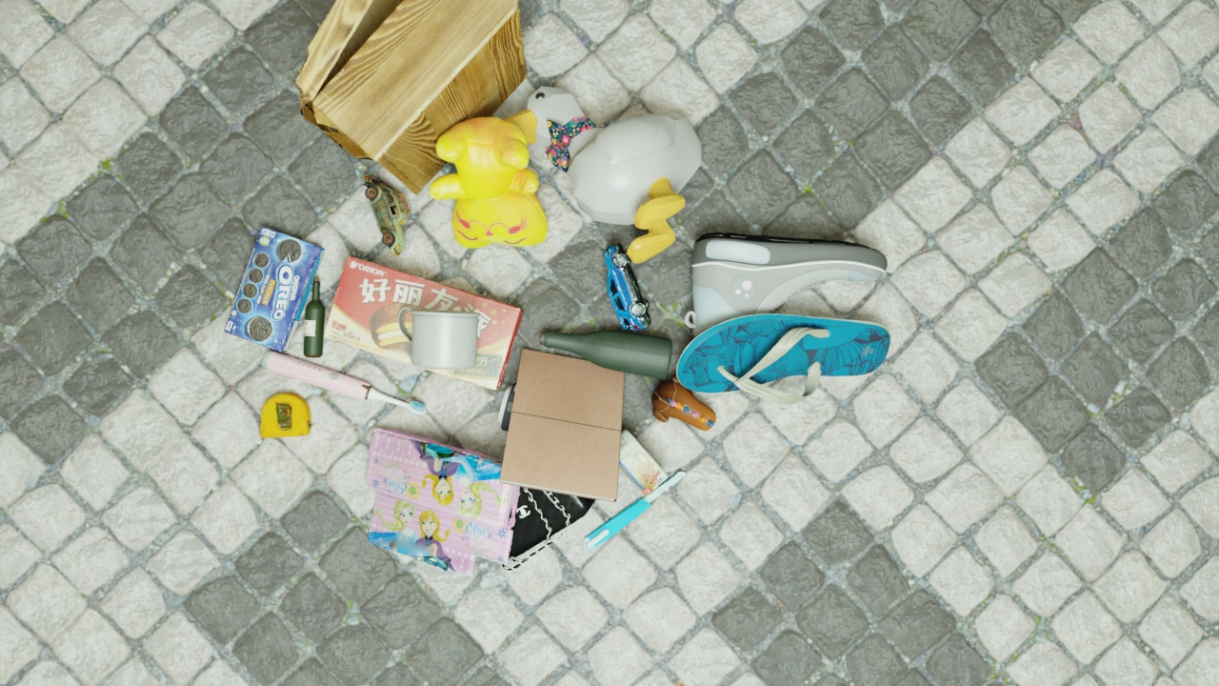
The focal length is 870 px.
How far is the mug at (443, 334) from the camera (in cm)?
108.3
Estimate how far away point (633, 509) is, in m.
1.172
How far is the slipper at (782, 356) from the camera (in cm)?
112.9
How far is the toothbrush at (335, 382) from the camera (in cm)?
116.3
